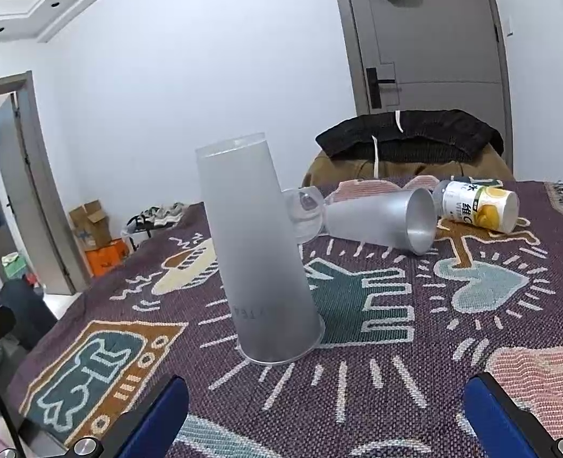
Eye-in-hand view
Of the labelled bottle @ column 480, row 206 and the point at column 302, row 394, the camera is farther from the labelled bottle @ column 480, row 206.
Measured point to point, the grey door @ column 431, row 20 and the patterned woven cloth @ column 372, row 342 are 1859 mm apart.
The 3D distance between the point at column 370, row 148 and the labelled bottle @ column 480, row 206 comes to 475 mm.
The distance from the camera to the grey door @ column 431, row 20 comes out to 1419 mm.
